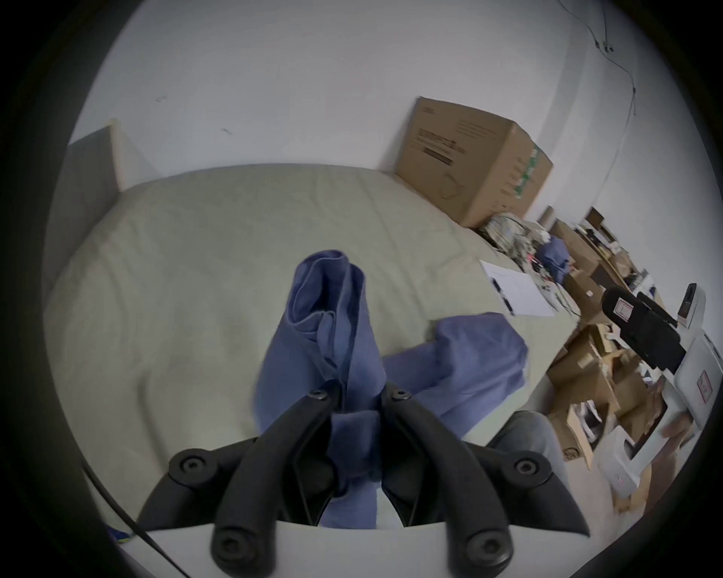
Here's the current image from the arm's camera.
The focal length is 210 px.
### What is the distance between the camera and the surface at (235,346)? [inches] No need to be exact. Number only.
10

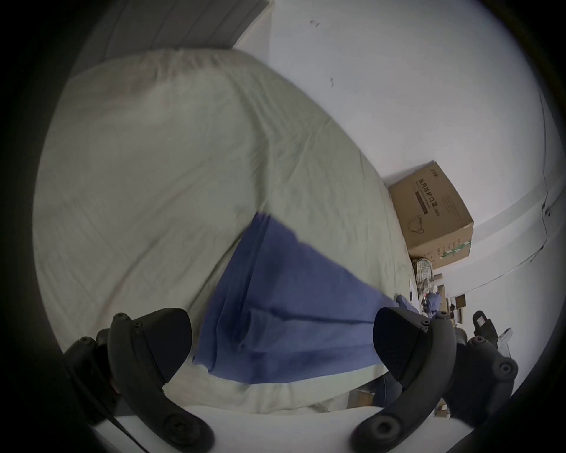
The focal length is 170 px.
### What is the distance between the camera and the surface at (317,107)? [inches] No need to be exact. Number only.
29

